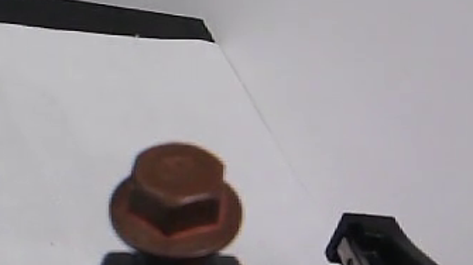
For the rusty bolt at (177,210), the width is 2 cm.
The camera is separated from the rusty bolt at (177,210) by 10 cm.
